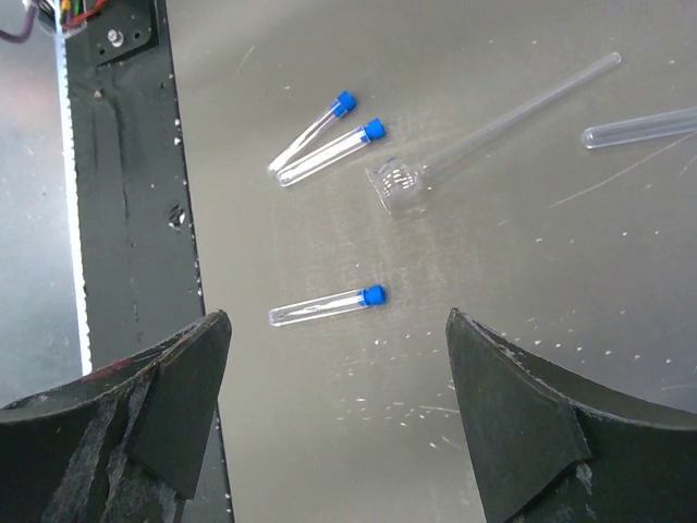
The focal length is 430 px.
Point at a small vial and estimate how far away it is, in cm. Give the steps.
Position in the image: (354, 141)
Endpoints: (278, 181), (383, 125)
Size in the image = √((383 − 278)² + (181 − 125)²) = 119 px
Physical size ≈ 8.9 cm
Distance from the camera = focal length × physical size / size in the image = 430 × 8.9 / 119 = 32.2 cm
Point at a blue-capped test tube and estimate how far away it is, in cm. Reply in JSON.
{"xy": [362, 299], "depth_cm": 29.0}
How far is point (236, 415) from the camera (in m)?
0.320
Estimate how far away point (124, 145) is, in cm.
37.6
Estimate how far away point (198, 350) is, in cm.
11.7
